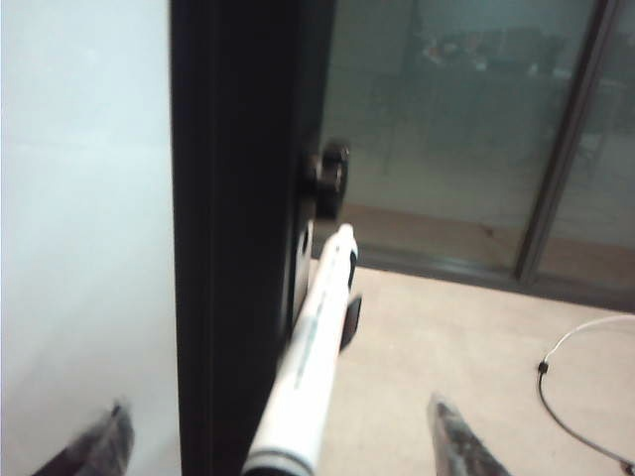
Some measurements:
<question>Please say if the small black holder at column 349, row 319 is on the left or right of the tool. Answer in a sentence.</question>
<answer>With respect to the fingers, the small black holder at column 349, row 319 is located on the right.</answer>
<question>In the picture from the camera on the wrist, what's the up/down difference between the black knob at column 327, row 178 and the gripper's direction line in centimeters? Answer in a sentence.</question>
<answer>The vertical component of the black knob at column 327, row 178's offset from the gripper axis, in the wrist image, is 3.4 cm up.</answer>
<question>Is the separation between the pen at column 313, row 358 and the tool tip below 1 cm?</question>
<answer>nope</answer>
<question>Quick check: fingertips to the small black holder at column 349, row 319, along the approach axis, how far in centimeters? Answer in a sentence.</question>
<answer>The remaining forward travel before the fingers are even with the small black holder at column 349, row 319 is 5.1 cm.</answer>
